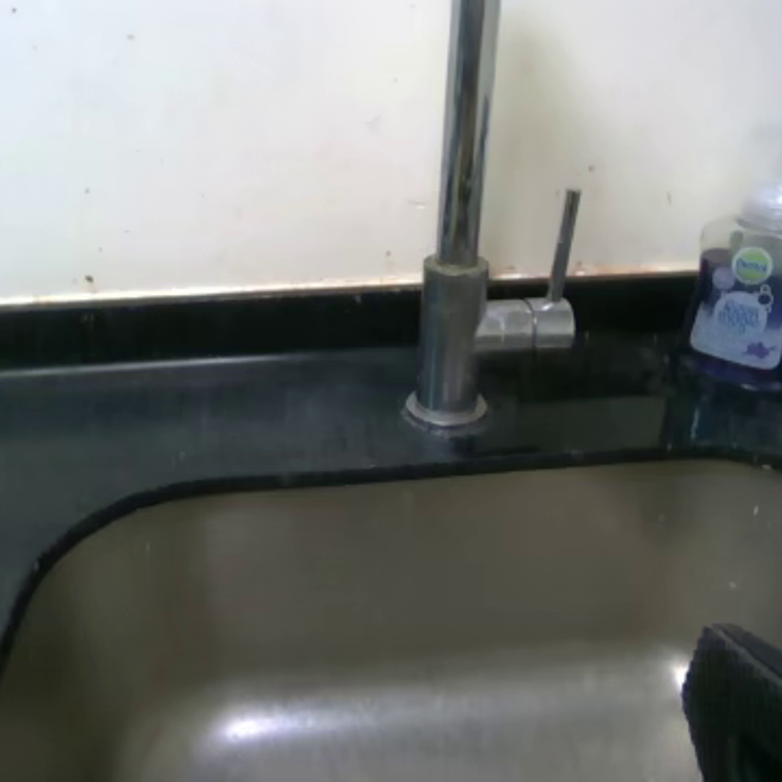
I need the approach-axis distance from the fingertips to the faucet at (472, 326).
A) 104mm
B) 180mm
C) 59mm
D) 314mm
D
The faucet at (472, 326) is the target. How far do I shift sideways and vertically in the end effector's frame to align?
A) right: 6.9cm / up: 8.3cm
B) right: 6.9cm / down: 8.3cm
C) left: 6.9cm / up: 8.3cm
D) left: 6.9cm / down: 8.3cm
B
